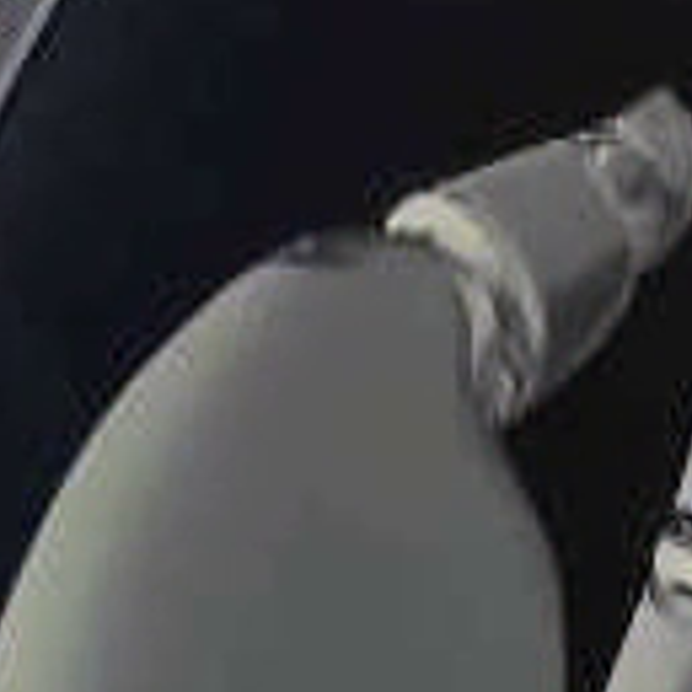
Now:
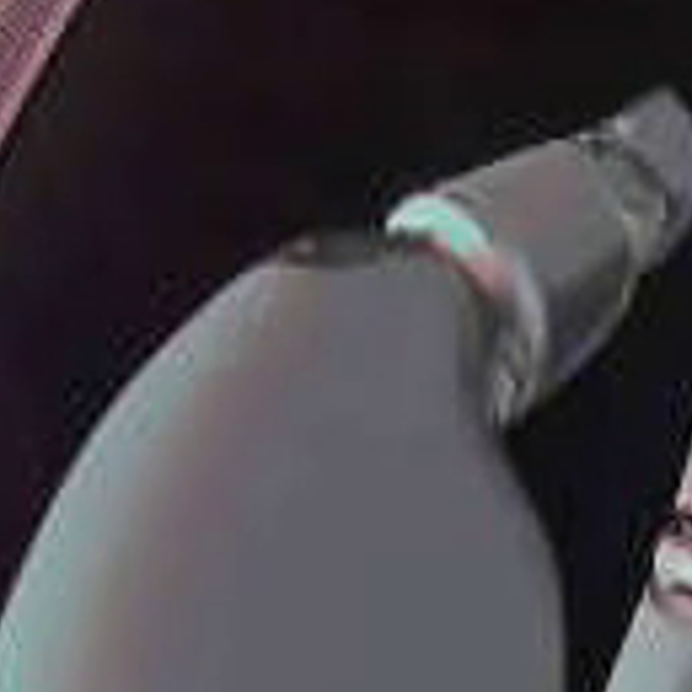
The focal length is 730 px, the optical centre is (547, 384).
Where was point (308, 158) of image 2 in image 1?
[316, 107]
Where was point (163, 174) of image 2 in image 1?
[172, 119]
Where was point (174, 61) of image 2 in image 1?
[184, 8]
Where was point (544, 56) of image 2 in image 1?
[552, 14]
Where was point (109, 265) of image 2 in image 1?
[117, 208]
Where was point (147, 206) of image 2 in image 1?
[155, 150]
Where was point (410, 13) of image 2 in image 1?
out of view
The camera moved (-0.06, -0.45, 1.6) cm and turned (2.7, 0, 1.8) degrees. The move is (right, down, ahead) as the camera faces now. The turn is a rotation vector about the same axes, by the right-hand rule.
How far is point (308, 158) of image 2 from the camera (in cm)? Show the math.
Same point in image 1: (316, 107)
Lens distortion: too large to triangulate
Estimated depth ~ 87.3 cm
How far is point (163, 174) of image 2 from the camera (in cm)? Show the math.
Same point in image 1: (172, 119)
Lens distortion: too large to triangulate
Estimated depth ~ 93.1 cm
